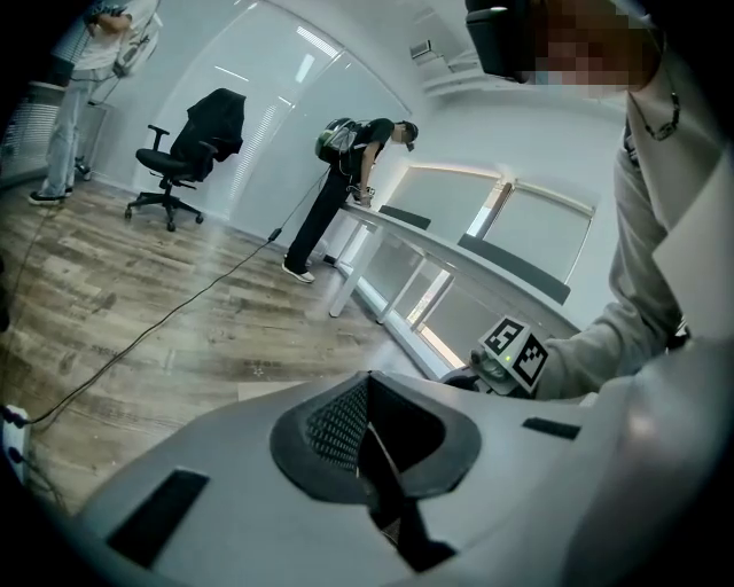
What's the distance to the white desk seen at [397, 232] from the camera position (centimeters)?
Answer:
88.4
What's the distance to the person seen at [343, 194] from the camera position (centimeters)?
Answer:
128.4
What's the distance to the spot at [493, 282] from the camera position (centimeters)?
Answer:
50.8
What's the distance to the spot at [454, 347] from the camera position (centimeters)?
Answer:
130.2
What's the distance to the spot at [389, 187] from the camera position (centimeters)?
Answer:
211.5
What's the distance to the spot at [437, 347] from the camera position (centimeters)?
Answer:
140.3
